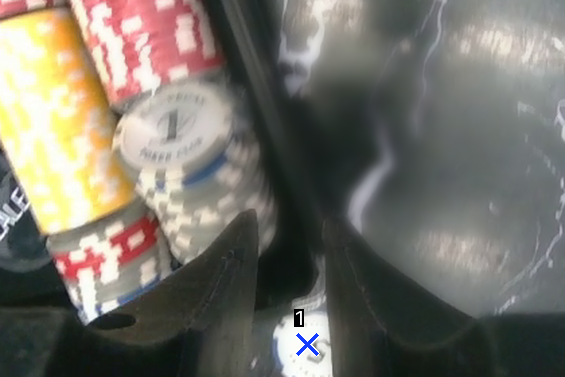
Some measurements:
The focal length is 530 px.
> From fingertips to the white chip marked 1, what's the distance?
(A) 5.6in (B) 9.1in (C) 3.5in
(C)
